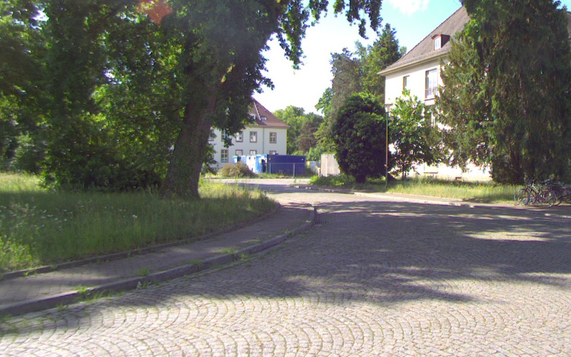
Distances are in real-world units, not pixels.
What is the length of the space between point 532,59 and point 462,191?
30.4 ft

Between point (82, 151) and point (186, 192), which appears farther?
point (82, 151)

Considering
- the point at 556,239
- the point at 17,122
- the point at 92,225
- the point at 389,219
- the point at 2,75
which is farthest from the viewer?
the point at 17,122

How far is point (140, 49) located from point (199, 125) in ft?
14.1

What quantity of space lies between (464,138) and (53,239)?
23159mm

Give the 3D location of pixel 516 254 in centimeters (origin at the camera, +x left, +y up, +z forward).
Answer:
(-393, -125, 789)

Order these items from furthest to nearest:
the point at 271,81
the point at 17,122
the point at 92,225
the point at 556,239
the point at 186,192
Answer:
the point at 17,122, the point at 186,192, the point at 271,81, the point at 556,239, the point at 92,225

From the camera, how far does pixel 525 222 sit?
12.2m

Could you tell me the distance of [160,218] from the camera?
33.7 feet

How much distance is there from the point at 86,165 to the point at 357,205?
12075 millimetres

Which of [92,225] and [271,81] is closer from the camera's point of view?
[92,225]

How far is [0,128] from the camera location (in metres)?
41.2

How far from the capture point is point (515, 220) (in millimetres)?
12538

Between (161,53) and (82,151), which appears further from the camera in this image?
(82,151)

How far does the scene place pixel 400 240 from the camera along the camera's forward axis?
9742 millimetres

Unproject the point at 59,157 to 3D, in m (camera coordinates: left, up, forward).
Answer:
(10.19, 0.94, 23.10)

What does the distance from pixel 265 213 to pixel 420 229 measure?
5113 millimetres

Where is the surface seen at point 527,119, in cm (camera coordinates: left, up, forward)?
(-1314, 305, 2493)

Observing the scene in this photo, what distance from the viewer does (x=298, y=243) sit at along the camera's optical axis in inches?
386

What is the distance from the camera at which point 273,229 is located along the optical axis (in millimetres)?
11391

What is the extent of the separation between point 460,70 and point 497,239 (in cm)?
2085

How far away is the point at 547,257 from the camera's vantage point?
25.1ft

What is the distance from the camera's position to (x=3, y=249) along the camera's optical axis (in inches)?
293
